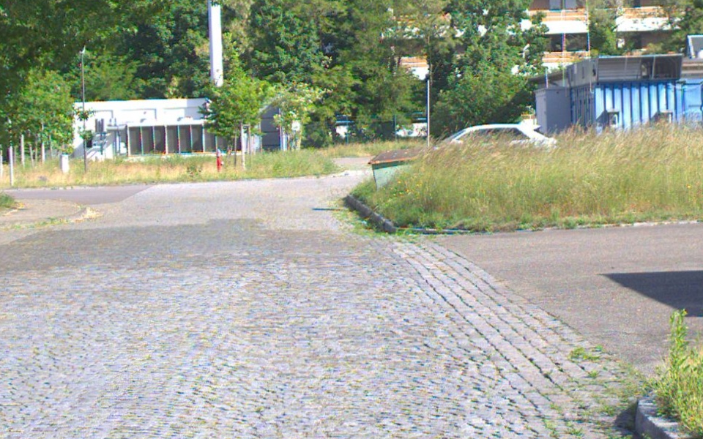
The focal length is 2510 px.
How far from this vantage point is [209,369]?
15901mm

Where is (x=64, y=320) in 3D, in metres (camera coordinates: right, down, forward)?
(-2.35, 0.82, 20.62)

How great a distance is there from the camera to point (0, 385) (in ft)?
49.6

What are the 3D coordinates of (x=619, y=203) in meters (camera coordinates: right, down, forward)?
(3.94, -0.24, 36.80)

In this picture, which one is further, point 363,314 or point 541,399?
point 363,314

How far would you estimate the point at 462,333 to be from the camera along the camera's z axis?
18.6 metres

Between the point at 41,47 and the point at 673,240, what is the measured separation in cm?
2956

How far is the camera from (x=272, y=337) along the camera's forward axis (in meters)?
18.8

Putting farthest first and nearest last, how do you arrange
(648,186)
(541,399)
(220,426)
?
(648,186) → (541,399) → (220,426)

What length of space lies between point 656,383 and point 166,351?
12.7ft

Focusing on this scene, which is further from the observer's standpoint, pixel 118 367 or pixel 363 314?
pixel 363 314

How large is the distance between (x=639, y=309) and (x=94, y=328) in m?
4.31

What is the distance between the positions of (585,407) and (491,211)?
23.9 m

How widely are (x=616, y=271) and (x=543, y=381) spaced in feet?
31.6

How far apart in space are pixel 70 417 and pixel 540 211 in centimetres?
2410

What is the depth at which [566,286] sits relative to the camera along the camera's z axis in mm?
23602

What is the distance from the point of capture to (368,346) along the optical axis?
17.7 meters

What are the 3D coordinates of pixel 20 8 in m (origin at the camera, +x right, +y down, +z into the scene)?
(-6.84, -4.34, 51.70)

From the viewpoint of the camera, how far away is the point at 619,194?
37090 millimetres

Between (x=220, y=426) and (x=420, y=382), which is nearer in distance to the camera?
(x=220, y=426)

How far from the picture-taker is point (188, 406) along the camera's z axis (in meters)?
13.7

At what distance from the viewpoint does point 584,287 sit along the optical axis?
2320cm

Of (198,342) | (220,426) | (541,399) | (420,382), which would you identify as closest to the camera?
(220,426)
